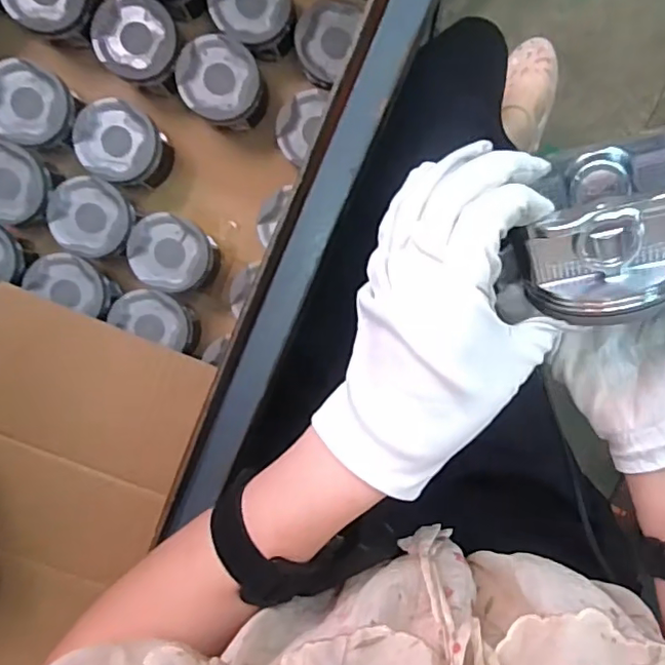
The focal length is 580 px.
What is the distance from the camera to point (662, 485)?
0.315m

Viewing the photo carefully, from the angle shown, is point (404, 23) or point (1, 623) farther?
point (1, 623)

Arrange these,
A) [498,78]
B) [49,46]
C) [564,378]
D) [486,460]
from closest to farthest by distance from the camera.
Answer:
[564,378], [486,460], [498,78], [49,46]

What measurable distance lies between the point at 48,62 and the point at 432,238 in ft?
2.468

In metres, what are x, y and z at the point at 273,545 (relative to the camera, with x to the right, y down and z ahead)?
(-0.027, 0.104, 0.282)

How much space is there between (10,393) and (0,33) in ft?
1.421

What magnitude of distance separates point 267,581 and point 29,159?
0.660 metres

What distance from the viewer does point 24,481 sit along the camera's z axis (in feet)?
2.567

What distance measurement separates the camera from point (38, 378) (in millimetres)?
766

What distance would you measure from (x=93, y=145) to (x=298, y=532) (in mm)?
619

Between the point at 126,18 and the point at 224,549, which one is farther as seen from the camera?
the point at 126,18

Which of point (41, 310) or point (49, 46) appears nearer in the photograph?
point (41, 310)

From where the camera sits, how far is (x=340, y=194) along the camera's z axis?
0.398 m

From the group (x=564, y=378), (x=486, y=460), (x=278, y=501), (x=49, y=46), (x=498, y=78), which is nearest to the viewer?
(x=278, y=501)

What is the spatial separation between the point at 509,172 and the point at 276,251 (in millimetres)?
187

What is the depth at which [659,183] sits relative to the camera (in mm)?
271

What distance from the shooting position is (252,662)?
274mm

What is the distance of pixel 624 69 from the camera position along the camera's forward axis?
3.351 feet

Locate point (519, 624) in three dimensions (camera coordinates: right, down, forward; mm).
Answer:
(86, 134, 246)

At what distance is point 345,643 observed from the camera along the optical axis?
24.1 centimetres

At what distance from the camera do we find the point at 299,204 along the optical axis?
400mm

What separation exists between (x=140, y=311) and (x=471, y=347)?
0.593 metres

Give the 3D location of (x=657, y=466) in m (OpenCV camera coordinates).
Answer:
(0.190, 0.078, 0.309)
